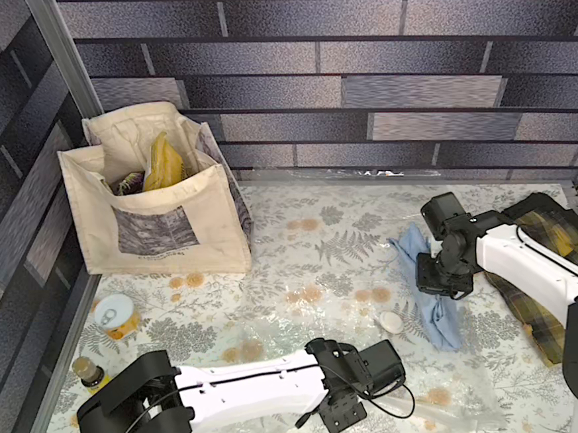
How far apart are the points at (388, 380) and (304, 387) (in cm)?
15.6
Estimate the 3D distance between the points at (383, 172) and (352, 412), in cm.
67.7
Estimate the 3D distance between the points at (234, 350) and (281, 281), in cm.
18.6
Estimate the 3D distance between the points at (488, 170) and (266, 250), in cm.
61.4
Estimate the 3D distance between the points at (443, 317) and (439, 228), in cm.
18.7
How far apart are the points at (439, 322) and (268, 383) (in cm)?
44.1
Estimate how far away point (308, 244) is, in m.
1.118
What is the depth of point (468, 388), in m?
0.884
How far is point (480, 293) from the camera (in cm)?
102.9
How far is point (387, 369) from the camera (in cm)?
65.9
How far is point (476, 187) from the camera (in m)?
1.230
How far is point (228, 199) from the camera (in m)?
0.910
